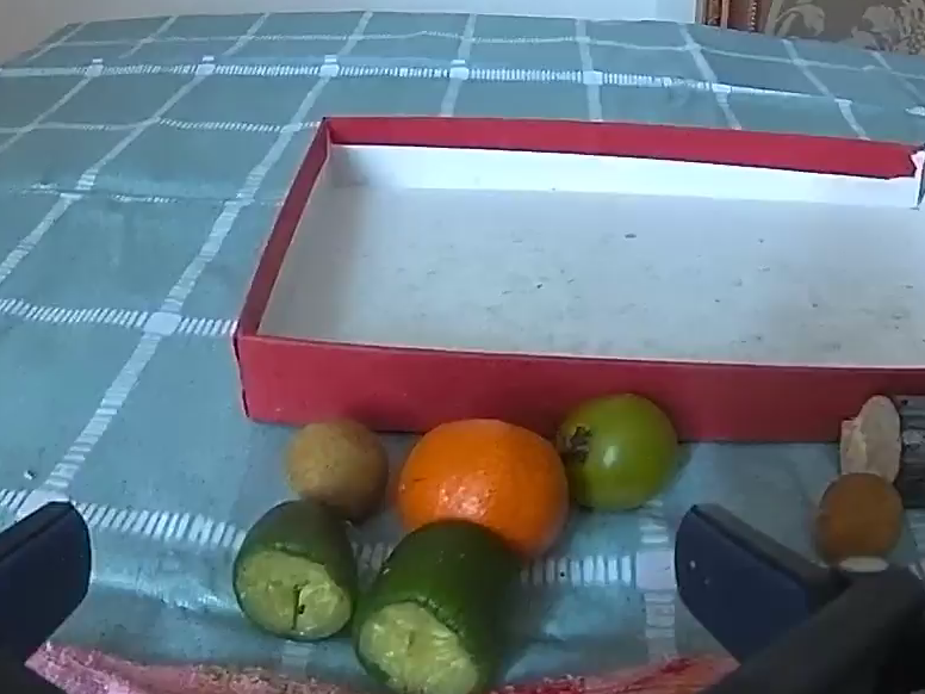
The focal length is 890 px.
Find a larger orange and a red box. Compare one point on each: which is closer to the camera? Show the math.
Larger orange: pixel (490, 473), depth: about 20.6 cm
Red box: pixel (708, 242), depth: about 37.0 cm
Compare the depths: 20.6 < 37.0
Closer: larger orange
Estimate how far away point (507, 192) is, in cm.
40.9
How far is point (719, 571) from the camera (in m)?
0.113
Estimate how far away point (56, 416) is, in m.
0.284
